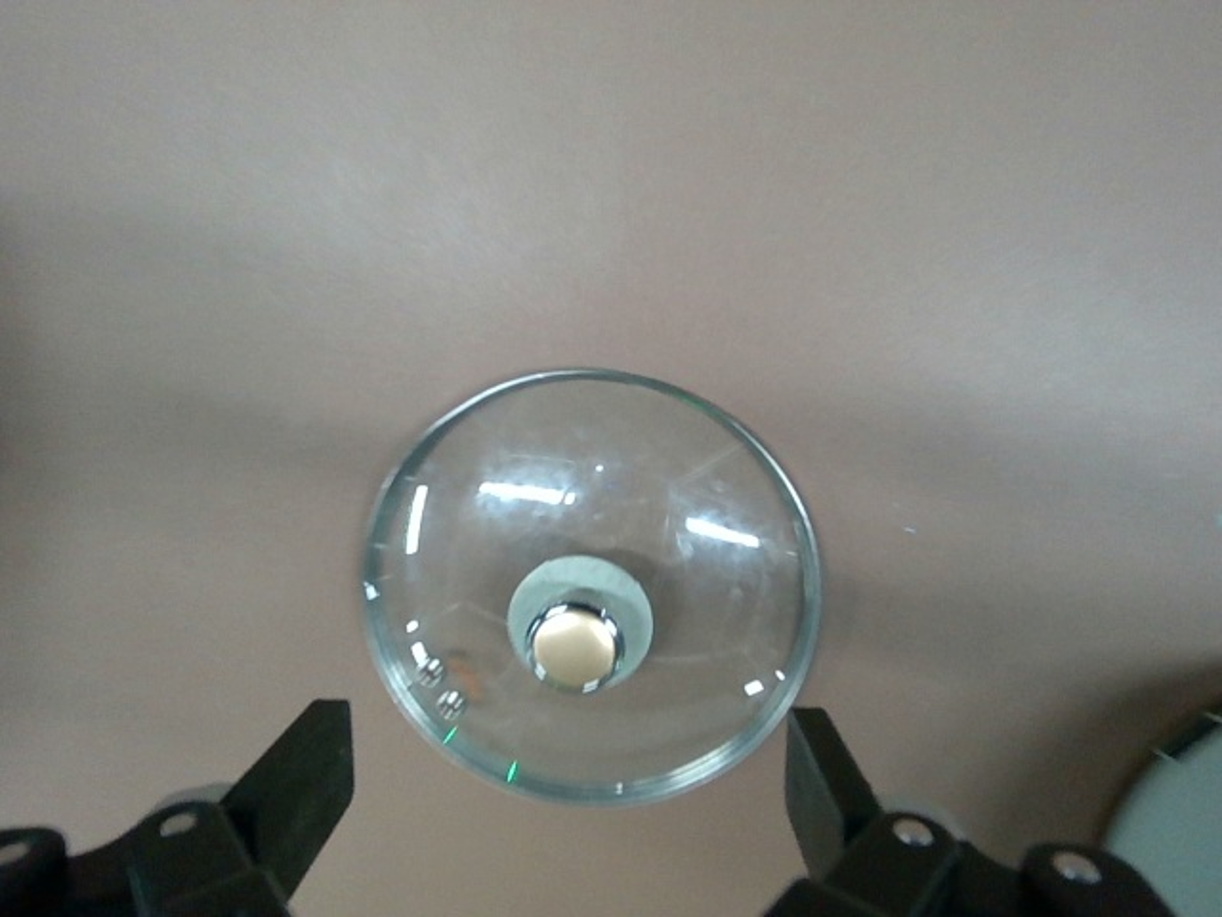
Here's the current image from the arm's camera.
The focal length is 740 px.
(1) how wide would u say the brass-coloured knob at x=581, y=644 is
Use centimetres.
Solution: 3.9
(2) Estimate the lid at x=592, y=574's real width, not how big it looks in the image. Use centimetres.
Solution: 24.1
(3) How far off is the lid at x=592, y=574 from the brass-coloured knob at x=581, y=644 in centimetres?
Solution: 3.4
